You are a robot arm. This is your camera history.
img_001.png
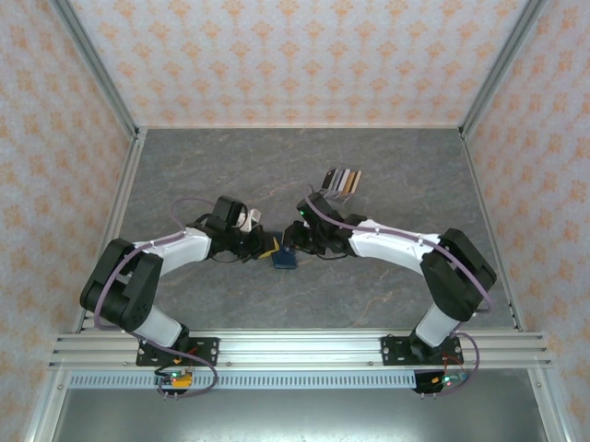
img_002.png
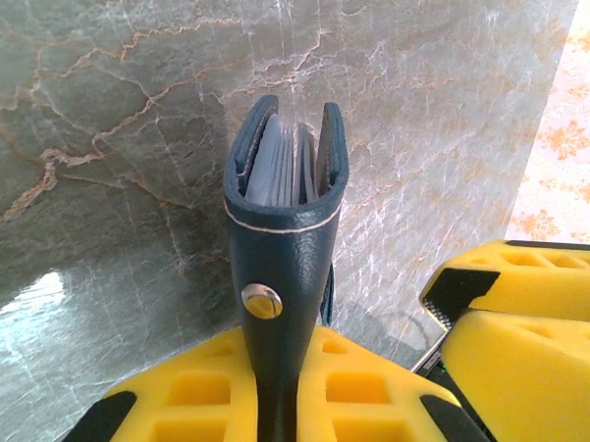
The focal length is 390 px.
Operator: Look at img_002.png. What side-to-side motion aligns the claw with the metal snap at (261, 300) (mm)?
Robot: left: 2 mm
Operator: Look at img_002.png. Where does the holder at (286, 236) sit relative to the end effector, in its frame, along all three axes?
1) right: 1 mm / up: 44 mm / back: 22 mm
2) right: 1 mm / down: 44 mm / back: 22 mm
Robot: 1
